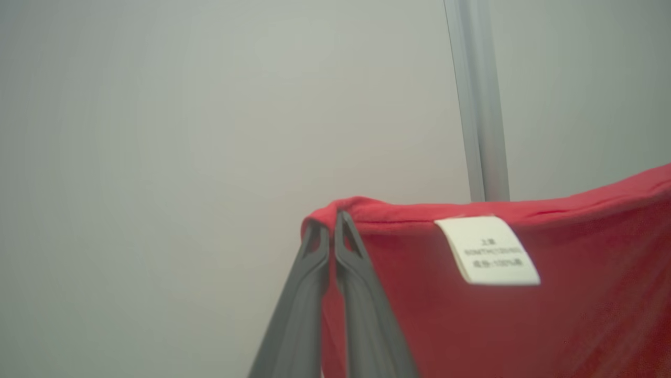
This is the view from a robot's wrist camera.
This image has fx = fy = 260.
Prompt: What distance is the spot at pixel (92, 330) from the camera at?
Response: 269 mm

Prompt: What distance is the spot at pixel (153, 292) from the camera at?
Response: 284 mm

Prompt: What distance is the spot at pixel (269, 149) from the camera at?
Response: 306 mm

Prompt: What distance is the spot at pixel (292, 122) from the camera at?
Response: 311 mm

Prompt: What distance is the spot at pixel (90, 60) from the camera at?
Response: 253 mm

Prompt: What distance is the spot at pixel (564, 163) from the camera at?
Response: 421 mm

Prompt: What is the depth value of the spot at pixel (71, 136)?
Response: 254 mm

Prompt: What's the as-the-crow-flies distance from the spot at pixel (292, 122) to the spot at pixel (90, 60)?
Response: 216 mm

